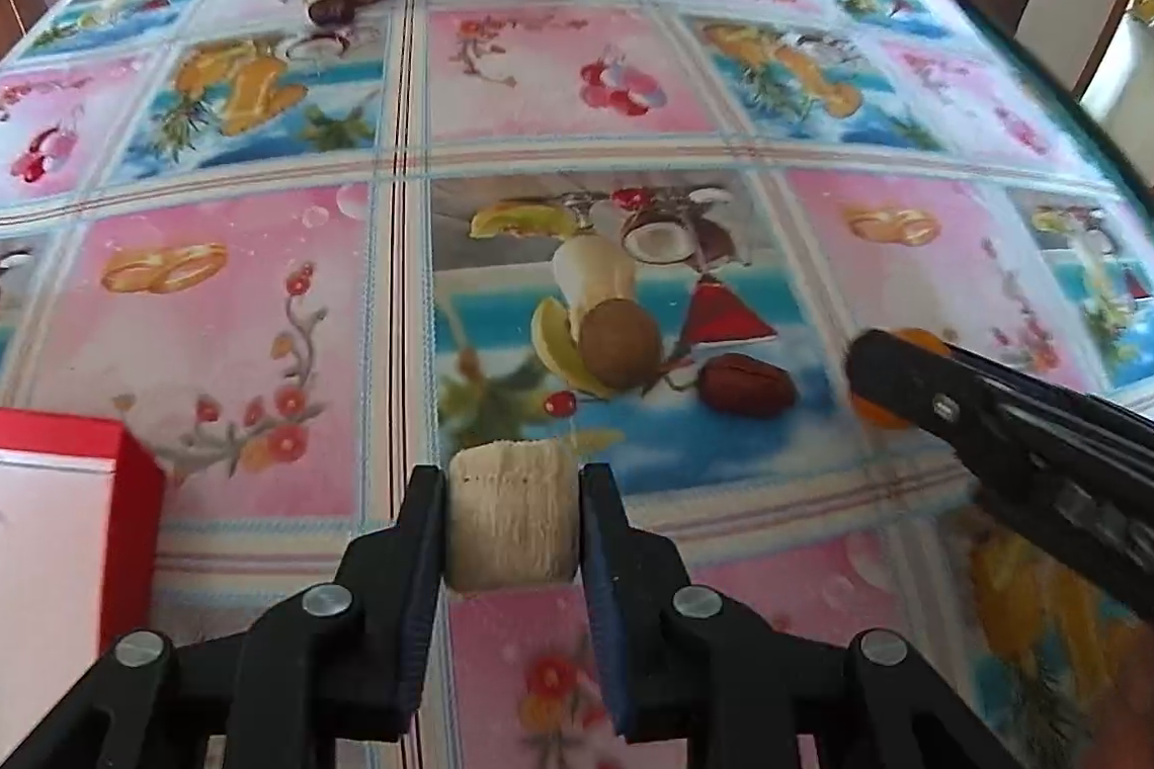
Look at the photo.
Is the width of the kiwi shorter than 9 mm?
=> No.
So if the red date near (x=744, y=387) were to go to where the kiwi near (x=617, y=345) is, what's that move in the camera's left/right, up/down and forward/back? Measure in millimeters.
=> 38 mm left, then 12 mm up, then 7 mm back.
